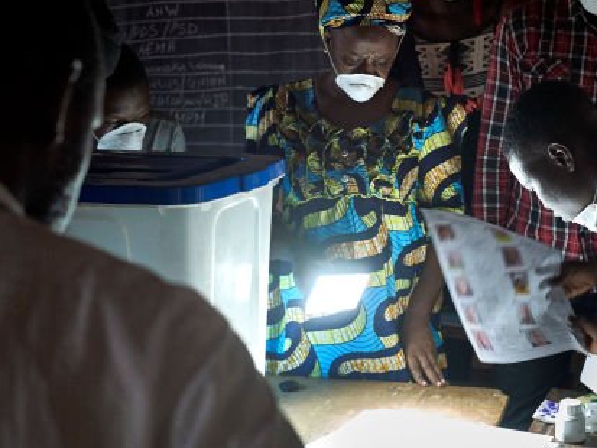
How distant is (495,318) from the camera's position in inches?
81.3

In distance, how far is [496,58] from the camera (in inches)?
120

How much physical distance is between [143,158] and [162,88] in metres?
2.93

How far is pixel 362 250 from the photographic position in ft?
8.15

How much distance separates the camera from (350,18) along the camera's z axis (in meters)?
2.53

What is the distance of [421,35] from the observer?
3.30 meters

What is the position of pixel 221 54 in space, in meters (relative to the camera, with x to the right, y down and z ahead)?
(-0.32, -0.74, 4.48)

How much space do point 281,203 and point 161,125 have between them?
742mm

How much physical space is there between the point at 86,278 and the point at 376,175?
186cm

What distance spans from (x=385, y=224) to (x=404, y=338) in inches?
11.6

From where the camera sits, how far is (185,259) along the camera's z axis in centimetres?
154

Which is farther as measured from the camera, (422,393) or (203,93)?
(203,93)

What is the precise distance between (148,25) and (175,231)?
3201 millimetres

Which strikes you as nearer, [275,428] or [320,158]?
[275,428]

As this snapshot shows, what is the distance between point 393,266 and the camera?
98.9 inches

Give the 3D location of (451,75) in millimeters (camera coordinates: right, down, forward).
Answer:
(511, -494, 3254)

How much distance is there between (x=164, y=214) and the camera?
4.98 ft

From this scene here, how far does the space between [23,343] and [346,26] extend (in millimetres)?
2011

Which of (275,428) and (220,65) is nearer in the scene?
(275,428)

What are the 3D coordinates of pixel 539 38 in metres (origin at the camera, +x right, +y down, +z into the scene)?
(0.74, -0.58, 2.99)

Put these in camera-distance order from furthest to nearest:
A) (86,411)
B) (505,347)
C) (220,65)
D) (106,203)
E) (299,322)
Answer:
(220,65) → (299,322) → (505,347) → (106,203) → (86,411)

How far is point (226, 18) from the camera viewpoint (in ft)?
14.6

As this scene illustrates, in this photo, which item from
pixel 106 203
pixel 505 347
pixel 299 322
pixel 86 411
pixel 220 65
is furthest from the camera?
pixel 220 65
